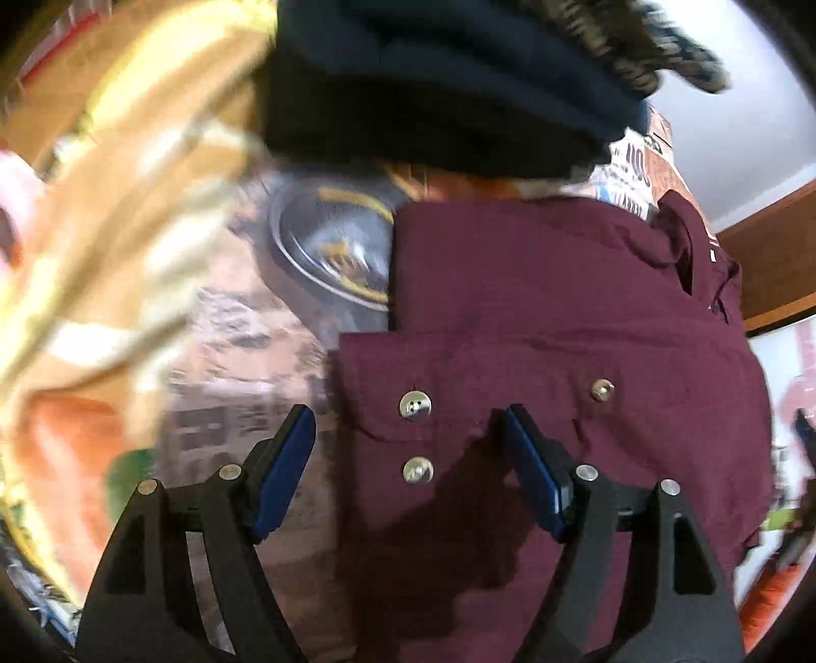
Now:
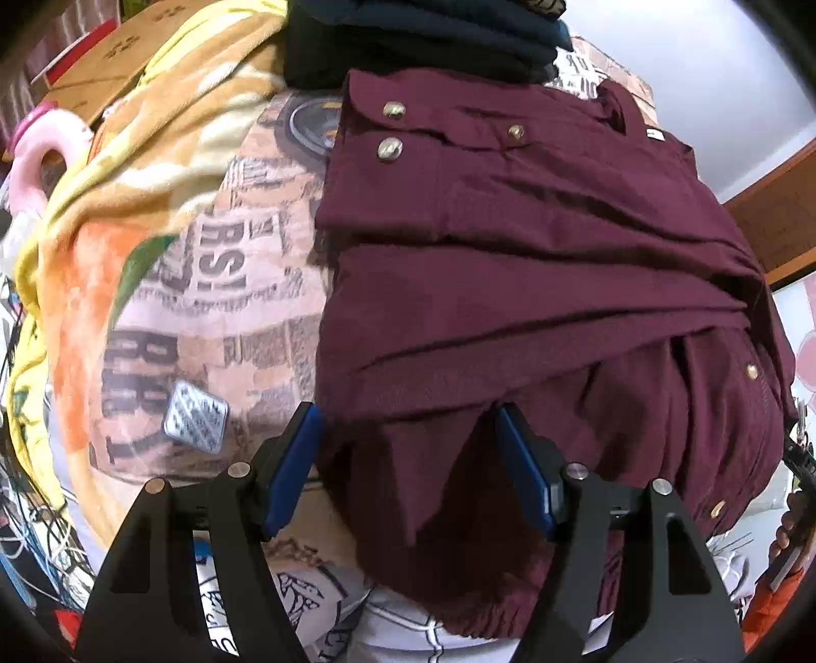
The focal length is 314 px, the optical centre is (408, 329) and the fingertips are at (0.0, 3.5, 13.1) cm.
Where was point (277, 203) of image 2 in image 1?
[265, 377]
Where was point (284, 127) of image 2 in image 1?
[266, 236]
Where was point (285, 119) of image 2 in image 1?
[267, 220]
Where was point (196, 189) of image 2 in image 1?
[155, 348]
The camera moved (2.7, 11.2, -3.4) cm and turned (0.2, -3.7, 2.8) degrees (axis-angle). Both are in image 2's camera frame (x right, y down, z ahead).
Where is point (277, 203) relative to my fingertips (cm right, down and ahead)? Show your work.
Match in image 1: (265, 377)
Lens distortion: too large to triangulate
Depth ≈ 18.3 cm
Right of the camera ≈ -8.7 cm
Down from the camera ≈ -8.3 cm
Offset = (right, down, depth) - fingertips = (-8.7, -8.3, 18.3) - (0.0, 3.5, 13.1) = (-8.7, -11.8, 5.2) cm
Between the fingers? no
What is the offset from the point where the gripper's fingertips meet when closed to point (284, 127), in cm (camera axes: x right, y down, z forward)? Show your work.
Match in image 1: (266, 236)
Lens distortion: too large to triangulate
Depth ≈ 19.7 cm
Right of the camera ≈ -9.9 cm
Down from the camera ≈ -16.0 cm
Offset = (right, down, depth) - fingertips = (-9.9, -16.0, 19.7) - (0.0, 3.5, 13.1) = (-9.9, -19.5, 6.6) cm
Between the fingers? no
